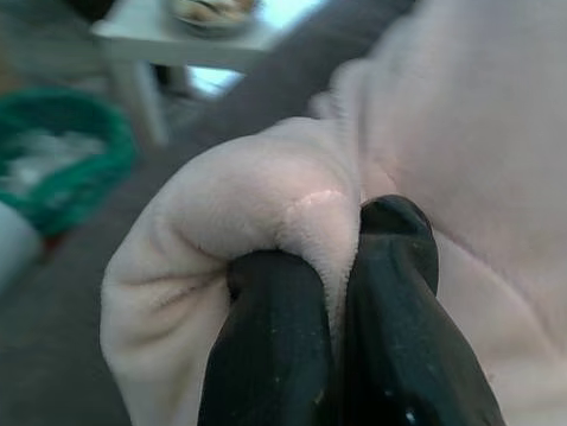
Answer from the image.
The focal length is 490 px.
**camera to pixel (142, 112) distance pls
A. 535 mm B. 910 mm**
B

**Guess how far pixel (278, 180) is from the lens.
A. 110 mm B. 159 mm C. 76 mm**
C

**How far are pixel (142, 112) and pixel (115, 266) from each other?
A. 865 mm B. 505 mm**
A

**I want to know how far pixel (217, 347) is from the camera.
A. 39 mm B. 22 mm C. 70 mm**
C

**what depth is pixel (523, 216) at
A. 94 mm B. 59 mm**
A

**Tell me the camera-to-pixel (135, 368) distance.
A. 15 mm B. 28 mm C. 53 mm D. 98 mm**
D

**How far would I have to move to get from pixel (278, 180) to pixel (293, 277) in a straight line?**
15 mm

